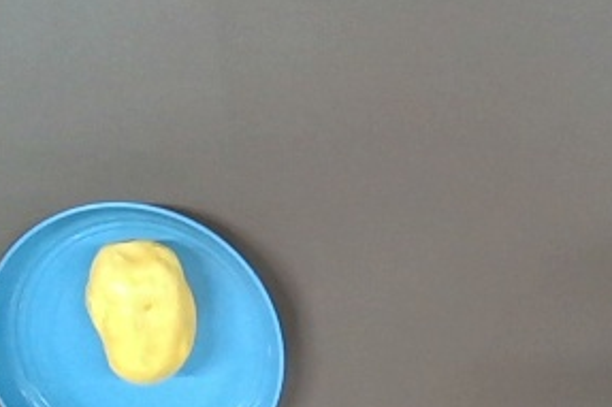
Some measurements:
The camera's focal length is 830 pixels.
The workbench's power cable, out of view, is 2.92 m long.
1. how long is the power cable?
The power cable is 2.92 m long.
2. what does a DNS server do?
It translates domain names into IP addresses so computers can find each other on a network.
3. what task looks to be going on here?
It looks like a pick-and-place task with a yellow potato-like item and a blue plate, though the photo doesn't show whether it's being put down or picked up.
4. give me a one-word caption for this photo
Potato
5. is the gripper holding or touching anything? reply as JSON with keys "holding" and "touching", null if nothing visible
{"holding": null, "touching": null}
6. Verify: width of the yellow potato @ (141, 314) > 29 mm? True or false?
True.
7. Please, the length of the yellow potato @ (141, 314), in millimetres?
I'd put the yellow potato @ (141, 314) at 87 mm.
